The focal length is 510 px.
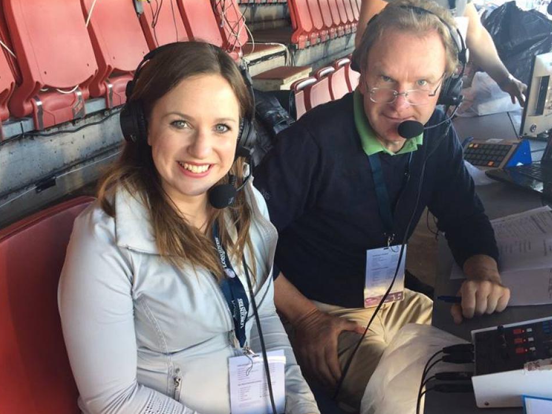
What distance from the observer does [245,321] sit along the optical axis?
1.05 meters

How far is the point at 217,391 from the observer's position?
0.98 m

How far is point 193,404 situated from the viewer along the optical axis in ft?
3.16

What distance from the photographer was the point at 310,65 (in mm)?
6841

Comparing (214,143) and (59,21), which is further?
(59,21)

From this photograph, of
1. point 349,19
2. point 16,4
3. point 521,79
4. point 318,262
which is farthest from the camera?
point 349,19

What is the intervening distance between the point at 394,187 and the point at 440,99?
0.90ft

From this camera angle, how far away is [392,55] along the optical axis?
127 cm

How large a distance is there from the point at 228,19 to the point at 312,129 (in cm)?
371

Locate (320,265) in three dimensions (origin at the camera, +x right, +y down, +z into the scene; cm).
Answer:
(13, 17, 146)

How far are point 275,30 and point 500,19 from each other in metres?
4.58

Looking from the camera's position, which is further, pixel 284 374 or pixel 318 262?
pixel 318 262

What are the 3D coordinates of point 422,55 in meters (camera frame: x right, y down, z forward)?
(0.36, -0.37, 1.26)

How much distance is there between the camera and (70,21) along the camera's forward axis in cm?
261

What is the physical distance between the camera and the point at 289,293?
1.38m

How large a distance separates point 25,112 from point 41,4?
557mm

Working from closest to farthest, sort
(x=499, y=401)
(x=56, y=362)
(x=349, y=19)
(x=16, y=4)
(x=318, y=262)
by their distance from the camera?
(x=499, y=401), (x=56, y=362), (x=318, y=262), (x=16, y=4), (x=349, y=19)

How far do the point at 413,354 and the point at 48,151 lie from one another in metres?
2.17

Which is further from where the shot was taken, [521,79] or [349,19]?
[349,19]

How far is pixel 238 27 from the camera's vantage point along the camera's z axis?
15.7 feet

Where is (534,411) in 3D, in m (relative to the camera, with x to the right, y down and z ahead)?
(0.34, 0.27, 0.68)

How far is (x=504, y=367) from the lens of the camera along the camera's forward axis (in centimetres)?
76

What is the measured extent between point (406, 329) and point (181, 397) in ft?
1.53
